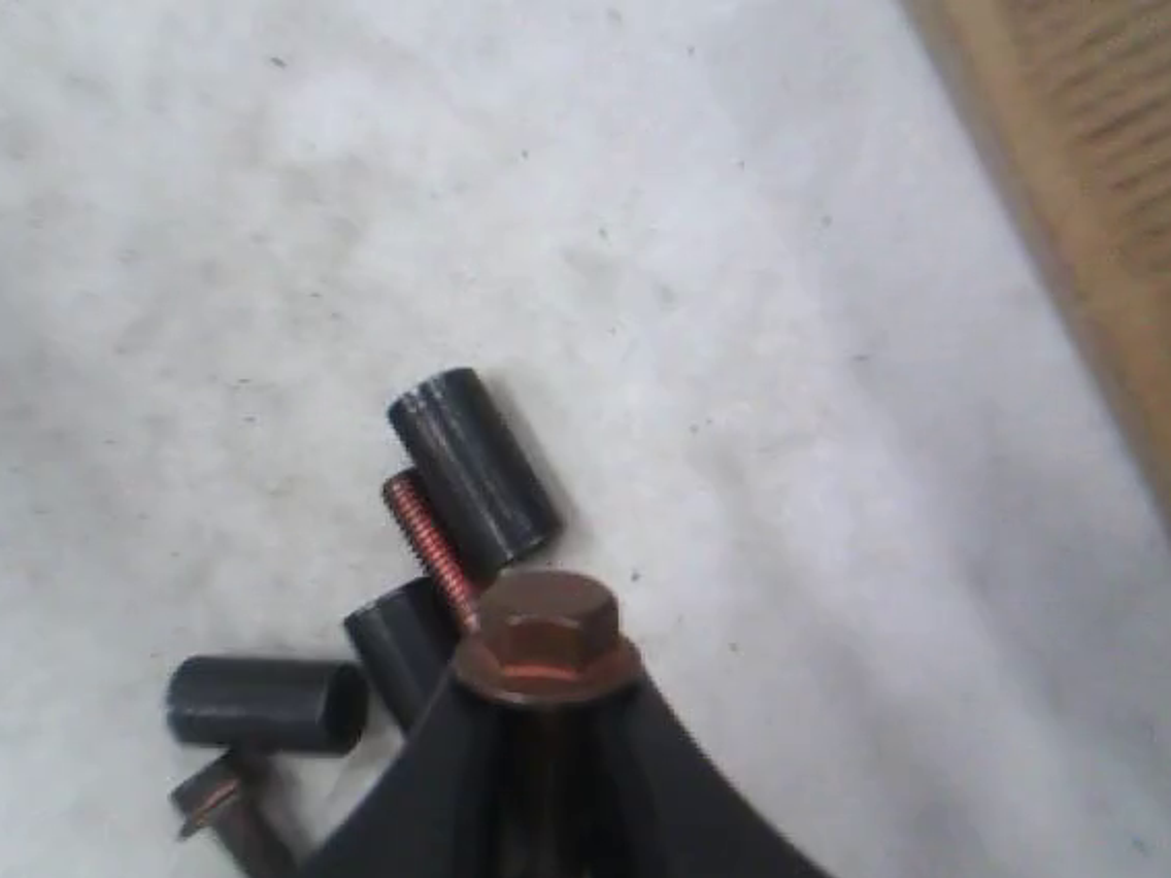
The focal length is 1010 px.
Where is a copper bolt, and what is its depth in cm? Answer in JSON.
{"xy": [543, 627], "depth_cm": 10.2}
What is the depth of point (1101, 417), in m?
0.18
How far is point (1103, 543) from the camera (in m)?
0.19
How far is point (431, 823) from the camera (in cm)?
8.0
